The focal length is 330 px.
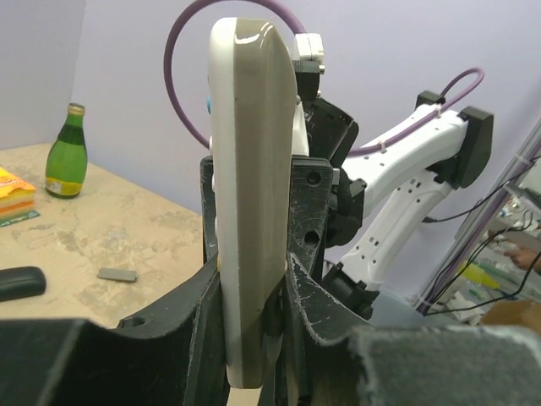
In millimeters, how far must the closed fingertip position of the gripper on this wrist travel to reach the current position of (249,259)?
53

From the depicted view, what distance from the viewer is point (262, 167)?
0.084m

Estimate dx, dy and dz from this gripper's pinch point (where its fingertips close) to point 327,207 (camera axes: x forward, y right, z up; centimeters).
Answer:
(2.7, 3.6, 2.3)

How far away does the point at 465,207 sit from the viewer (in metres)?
0.732

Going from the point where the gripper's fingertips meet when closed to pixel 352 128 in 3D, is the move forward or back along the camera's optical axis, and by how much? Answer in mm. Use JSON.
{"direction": "forward", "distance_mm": 122}

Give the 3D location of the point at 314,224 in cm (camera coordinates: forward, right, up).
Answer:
(17.3, 2.0, -1.0)

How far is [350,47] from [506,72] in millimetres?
304

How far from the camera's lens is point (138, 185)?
2.862 ft

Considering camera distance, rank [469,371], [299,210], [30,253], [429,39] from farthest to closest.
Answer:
1. [429,39]
2. [30,253]
3. [299,210]
4. [469,371]

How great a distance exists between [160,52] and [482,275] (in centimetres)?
94.9

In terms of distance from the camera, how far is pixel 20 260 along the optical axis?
1.570ft

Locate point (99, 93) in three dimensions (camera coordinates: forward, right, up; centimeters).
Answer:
(82.1, -44.4, 28.2)

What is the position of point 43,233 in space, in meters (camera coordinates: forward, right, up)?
(0.546, -0.389, -0.047)

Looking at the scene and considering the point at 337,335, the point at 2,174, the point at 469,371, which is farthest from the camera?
the point at 2,174

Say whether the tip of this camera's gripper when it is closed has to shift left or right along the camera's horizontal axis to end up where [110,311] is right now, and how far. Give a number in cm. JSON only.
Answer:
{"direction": "left", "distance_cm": 22.7}

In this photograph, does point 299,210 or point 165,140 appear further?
point 165,140

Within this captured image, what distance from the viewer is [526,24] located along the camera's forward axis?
60.3 cm

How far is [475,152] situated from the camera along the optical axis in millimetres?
416

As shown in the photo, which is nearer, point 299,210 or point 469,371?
point 469,371

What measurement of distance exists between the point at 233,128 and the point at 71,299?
49.1 centimetres

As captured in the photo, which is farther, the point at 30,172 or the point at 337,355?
the point at 30,172

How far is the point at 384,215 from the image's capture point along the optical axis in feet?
1.620

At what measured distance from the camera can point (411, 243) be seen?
79.6cm

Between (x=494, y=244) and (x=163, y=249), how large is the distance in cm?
76.7

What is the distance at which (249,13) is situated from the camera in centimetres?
68.9

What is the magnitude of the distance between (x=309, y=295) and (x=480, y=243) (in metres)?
0.816

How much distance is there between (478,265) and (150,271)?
2.514ft
